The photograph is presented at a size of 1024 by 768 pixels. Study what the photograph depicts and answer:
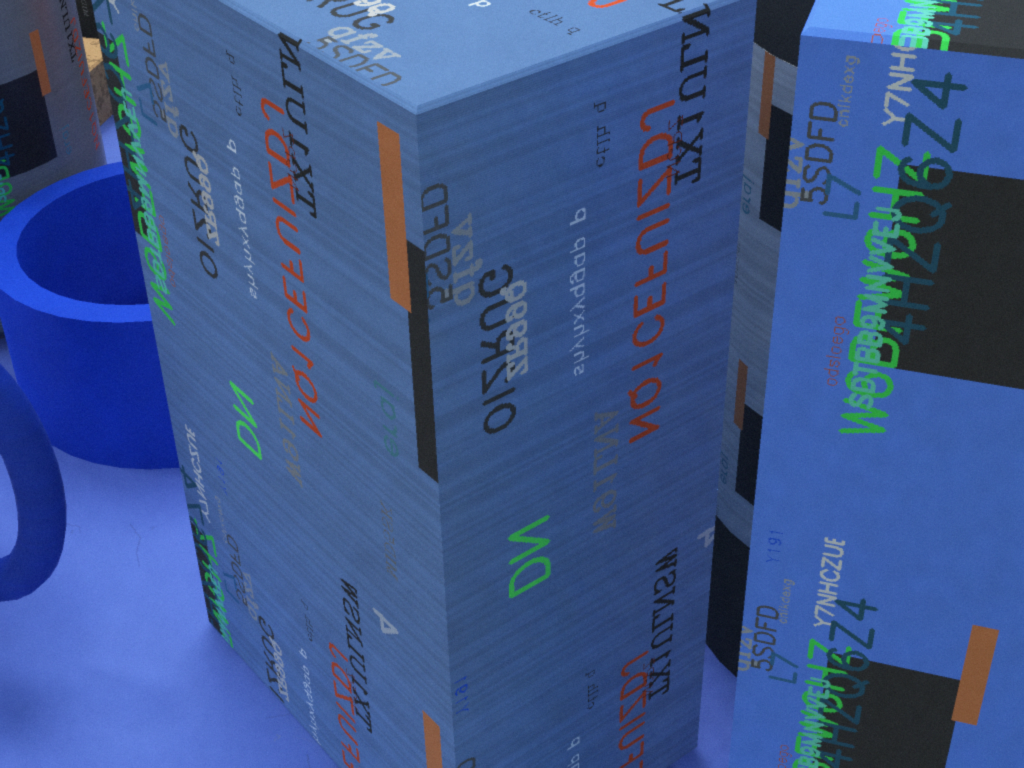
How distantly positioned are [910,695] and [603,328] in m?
0.073

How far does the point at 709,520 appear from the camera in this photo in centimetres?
29.1

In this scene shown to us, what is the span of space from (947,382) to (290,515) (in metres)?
0.141

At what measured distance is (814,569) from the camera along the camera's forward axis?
220 mm

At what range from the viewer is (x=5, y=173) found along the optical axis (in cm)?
43.3

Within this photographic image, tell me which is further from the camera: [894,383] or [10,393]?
[10,393]

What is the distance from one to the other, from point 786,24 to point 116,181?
25.3 centimetres

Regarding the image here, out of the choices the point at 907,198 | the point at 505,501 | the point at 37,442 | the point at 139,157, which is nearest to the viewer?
the point at 907,198

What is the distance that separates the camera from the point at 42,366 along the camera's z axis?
1.321ft

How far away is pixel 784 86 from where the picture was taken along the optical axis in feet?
0.864

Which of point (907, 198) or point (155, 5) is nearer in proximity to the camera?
point (907, 198)

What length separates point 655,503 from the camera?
276mm

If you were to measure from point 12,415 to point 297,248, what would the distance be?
0.302 feet

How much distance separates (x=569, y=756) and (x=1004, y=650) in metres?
0.106

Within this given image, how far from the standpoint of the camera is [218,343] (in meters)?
0.288

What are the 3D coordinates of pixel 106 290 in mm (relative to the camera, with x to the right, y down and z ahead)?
(-124, -29, 465)

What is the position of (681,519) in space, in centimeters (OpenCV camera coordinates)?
(3.2, 2.5, 28.4)

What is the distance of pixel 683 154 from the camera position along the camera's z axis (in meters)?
0.236

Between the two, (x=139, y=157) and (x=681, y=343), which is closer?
(x=681, y=343)

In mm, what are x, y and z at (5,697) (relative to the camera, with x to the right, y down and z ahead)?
(-116, 72, 346)

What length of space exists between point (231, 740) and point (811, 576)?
0.164 m

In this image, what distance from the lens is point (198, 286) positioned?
11.20 inches

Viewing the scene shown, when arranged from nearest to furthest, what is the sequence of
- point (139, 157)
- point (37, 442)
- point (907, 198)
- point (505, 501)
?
point (907, 198) < point (505, 501) < point (139, 157) < point (37, 442)
